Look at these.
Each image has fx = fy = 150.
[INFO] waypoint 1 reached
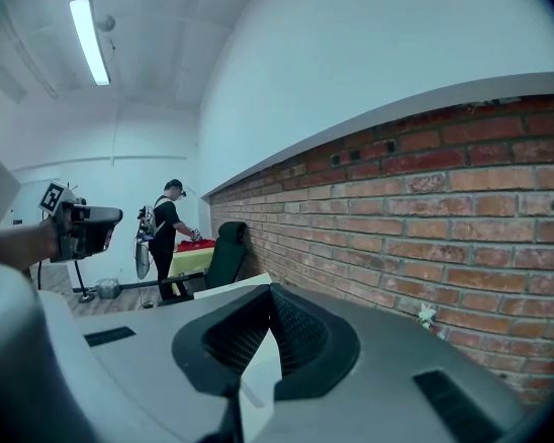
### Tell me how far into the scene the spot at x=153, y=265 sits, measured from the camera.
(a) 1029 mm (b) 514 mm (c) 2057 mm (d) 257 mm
c

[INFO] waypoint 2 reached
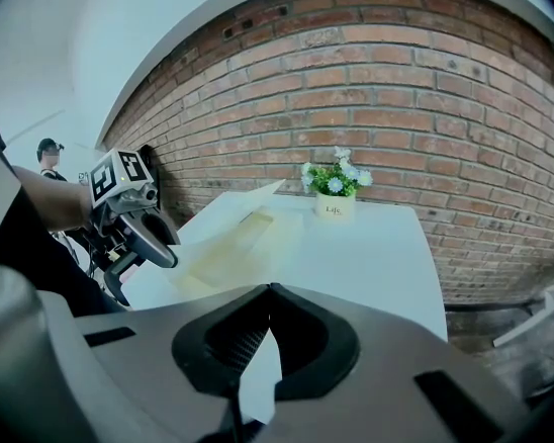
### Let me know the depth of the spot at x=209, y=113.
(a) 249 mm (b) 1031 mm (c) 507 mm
c

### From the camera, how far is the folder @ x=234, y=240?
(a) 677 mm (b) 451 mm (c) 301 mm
b

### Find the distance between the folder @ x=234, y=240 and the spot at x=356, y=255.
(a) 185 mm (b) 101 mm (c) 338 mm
c

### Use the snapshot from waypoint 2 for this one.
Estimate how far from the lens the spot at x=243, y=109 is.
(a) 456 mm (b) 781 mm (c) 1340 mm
a

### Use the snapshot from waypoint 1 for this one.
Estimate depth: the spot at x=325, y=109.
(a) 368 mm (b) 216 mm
a

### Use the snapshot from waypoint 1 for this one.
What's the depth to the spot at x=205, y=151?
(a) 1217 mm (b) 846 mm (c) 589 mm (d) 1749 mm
d

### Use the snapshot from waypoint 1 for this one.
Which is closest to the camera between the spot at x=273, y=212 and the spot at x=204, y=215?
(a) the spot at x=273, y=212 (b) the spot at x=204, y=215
a

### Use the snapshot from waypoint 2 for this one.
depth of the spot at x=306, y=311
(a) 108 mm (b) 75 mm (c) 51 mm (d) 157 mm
b

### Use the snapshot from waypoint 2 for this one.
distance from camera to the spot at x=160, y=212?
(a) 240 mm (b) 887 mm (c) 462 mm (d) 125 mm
a

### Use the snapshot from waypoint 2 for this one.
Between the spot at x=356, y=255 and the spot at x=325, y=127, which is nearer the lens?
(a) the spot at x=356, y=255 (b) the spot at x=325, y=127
a

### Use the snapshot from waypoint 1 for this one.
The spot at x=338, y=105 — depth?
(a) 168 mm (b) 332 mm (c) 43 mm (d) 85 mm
b

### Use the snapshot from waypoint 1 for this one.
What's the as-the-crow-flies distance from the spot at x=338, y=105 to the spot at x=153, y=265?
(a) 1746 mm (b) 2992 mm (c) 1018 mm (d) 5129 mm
b

